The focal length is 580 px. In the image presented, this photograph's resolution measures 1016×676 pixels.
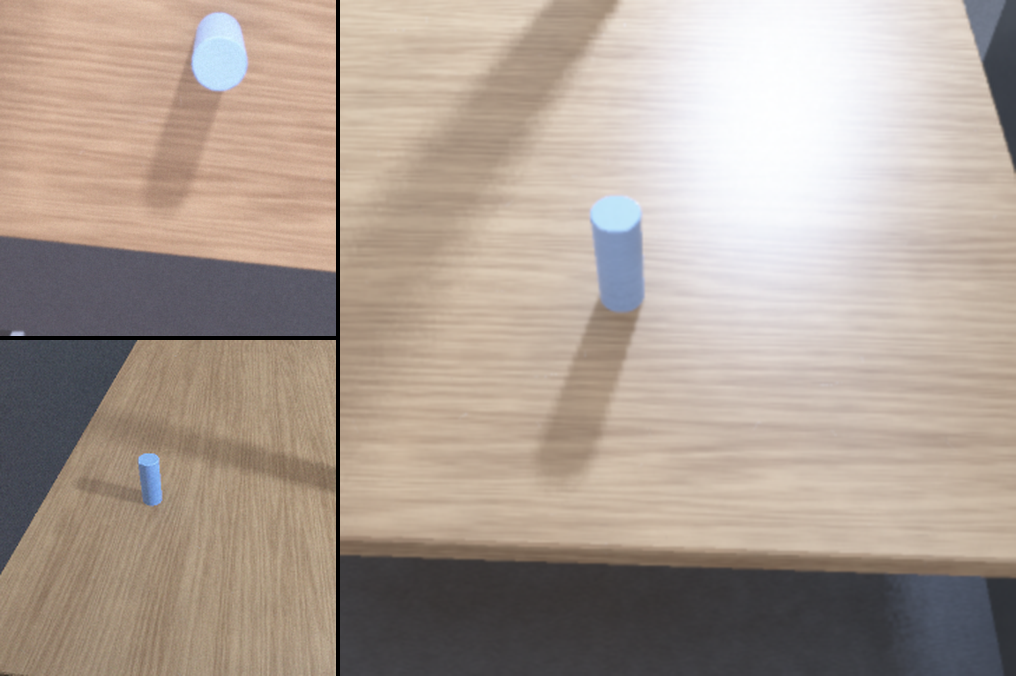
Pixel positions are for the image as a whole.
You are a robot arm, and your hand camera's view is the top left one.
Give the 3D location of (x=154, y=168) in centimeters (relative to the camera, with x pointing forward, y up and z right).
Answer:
(46.1, 0.0, -1.0)

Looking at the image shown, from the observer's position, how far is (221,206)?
0.471 m

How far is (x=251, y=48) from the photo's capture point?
1.370ft

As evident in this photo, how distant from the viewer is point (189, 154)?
454 millimetres

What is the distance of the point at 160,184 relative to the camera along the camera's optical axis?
467 millimetres

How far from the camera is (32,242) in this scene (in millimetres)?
1366

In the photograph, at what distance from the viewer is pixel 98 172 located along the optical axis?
0.466m

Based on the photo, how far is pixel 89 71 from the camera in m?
0.434

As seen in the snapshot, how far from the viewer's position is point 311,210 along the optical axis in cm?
46.6
